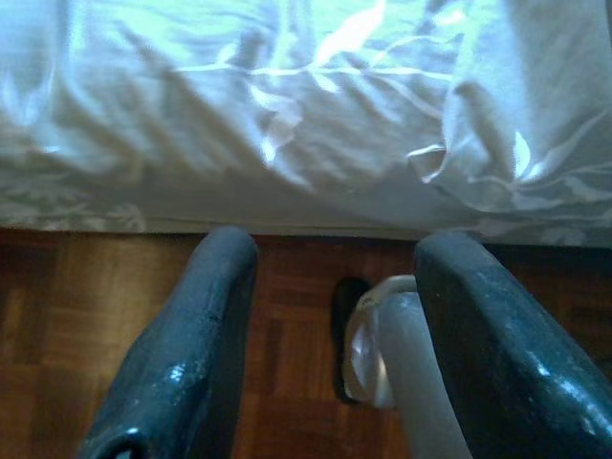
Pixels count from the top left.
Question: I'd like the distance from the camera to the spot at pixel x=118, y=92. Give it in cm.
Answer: 24.3

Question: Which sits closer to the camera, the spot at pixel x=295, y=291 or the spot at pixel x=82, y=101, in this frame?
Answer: spot at pixel x=82, y=101

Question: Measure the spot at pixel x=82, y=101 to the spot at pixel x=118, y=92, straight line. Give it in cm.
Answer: 2.6

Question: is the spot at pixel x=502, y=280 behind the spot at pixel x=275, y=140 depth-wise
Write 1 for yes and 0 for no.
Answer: 0

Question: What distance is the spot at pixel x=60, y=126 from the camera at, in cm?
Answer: 25.2

